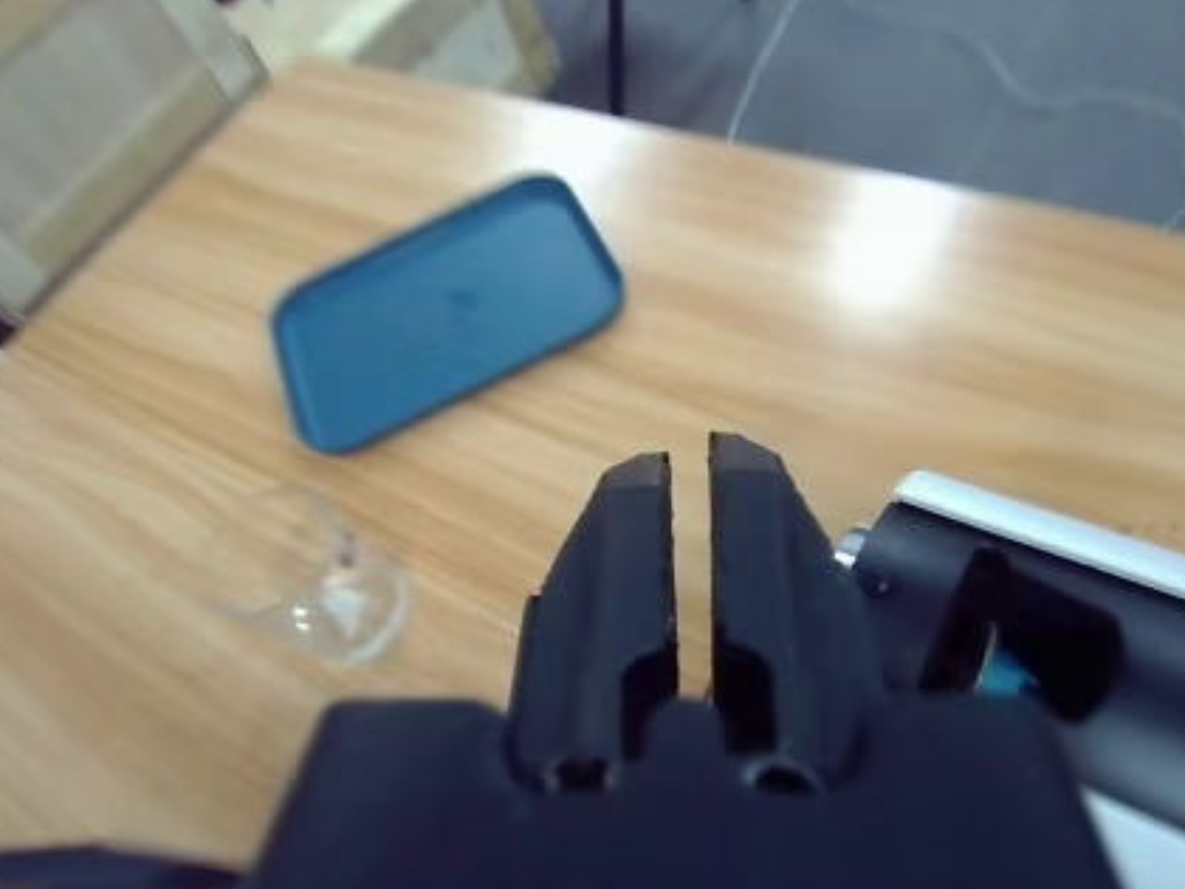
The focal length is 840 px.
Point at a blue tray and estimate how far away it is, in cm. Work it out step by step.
Pixel: (503, 280)
Edges: (285, 386), (598, 235)
Size in pixels = sqrt((598 - 285)^2 + (386 - 235)^2) = 348 px
Physical size ≈ 23.7 cm
Depth = focal length * physical size / size in pixels = 840 * 23.7 / 348 = 57.2 cm
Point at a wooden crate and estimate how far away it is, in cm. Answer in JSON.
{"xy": [1, 125], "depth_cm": 78.5}
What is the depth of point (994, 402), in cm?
46.5
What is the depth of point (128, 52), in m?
0.869
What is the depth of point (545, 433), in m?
0.516
